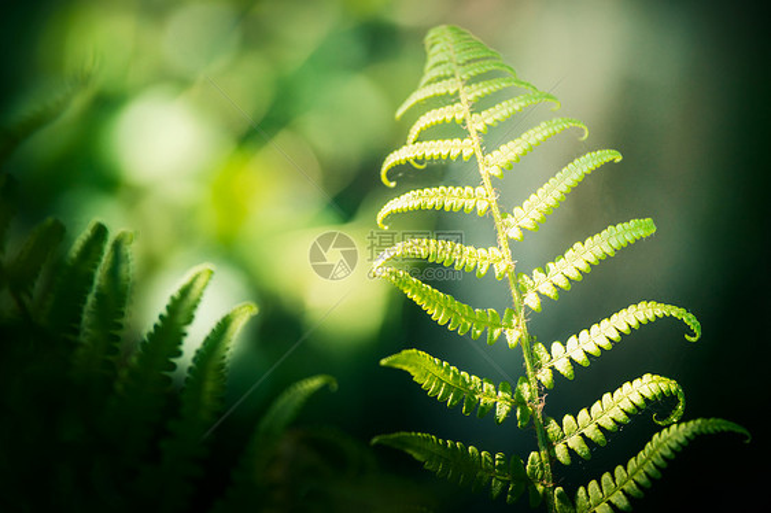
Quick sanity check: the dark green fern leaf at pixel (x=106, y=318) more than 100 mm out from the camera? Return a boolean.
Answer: True
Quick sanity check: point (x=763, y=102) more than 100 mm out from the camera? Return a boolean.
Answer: True
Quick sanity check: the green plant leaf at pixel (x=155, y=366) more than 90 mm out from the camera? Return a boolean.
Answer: True
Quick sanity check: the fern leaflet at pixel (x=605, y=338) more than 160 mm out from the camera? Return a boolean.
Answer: True
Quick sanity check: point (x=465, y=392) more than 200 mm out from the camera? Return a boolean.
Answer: True
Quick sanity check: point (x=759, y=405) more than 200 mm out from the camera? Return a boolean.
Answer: True
